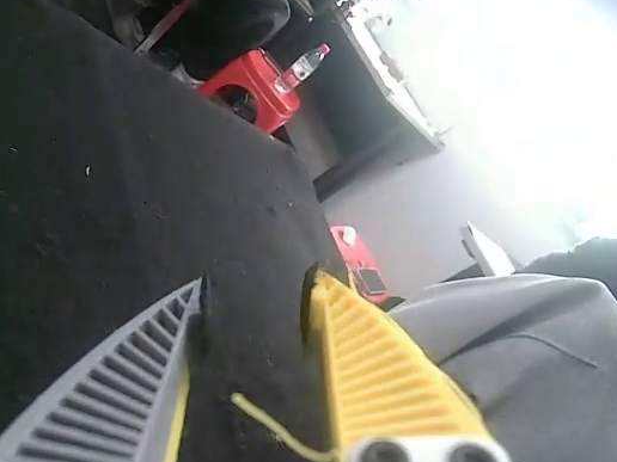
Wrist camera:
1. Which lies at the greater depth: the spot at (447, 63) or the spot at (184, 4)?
The spot at (447, 63)
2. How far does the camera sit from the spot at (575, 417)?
0.61 metres
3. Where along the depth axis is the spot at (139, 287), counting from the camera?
0.29 metres
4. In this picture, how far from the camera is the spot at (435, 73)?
2.65 metres
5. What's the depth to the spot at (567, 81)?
2.38 metres
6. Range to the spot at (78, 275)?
0.26 metres
